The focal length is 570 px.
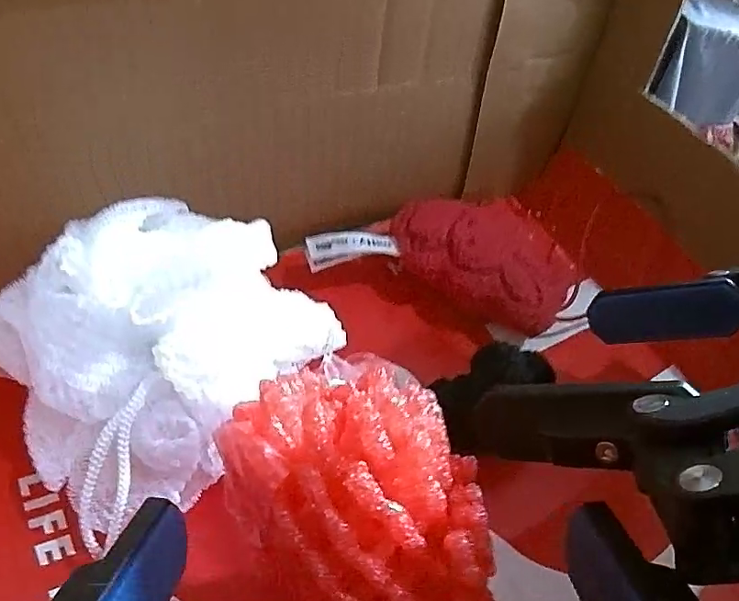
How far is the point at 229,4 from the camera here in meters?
0.145

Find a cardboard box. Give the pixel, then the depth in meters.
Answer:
[194, 91], 0.160 meters

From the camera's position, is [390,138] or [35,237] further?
[390,138]

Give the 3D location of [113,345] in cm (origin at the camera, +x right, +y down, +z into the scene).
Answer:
(-6.1, 1.0, 12.5)

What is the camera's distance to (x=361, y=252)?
21.1cm

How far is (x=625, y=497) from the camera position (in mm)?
173

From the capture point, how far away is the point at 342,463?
0.092 m

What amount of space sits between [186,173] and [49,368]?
83 millimetres

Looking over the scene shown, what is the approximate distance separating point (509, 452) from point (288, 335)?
66 millimetres

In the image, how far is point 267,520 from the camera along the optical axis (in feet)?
0.325

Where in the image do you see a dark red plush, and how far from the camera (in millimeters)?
(480, 256), 204 millimeters

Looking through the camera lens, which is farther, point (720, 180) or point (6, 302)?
point (720, 180)

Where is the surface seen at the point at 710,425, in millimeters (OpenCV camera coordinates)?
(61, 21, 87)

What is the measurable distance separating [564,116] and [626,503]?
18.2 centimetres

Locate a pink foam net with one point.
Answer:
(367, 515)

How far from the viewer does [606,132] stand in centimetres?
25.0

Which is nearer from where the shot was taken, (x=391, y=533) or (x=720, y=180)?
(x=391, y=533)

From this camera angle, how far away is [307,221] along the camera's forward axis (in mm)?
223

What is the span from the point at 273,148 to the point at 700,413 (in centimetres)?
15.6

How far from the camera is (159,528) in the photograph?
0.102 metres

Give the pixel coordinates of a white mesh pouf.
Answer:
[157,341]
